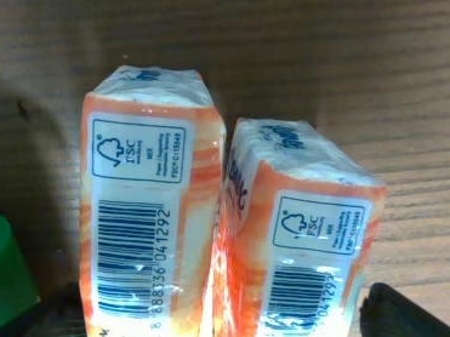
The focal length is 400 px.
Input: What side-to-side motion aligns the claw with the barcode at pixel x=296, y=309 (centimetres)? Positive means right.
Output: +1.6
